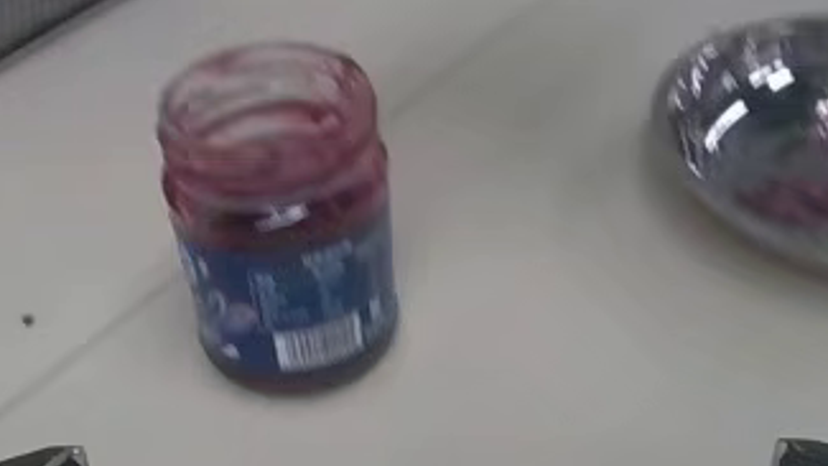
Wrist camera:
Quick check: is the blue-labelled jar less than 8 cm wide? Answer yes or no. Answer: yes
The camera is staying still. Which way should the blue-labelled jar move so it's centred from side to side in the photo? Answer: right
